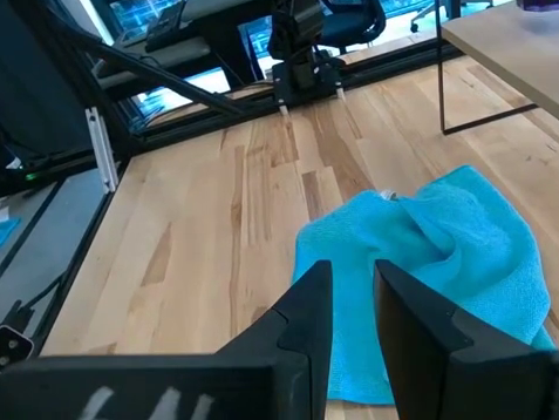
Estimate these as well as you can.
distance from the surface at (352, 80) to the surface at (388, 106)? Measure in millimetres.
approx 115 mm

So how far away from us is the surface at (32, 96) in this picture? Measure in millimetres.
I'd estimate 2527 mm.

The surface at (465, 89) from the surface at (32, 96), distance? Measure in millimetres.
I get 2726 mm.

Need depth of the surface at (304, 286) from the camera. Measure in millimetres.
It's roughly 85 mm from the lens.

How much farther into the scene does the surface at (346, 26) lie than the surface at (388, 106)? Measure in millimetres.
Estimated 1711 mm.

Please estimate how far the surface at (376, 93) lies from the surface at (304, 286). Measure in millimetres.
624 mm or so.

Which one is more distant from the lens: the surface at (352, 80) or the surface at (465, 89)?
The more distant is the surface at (352, 80).

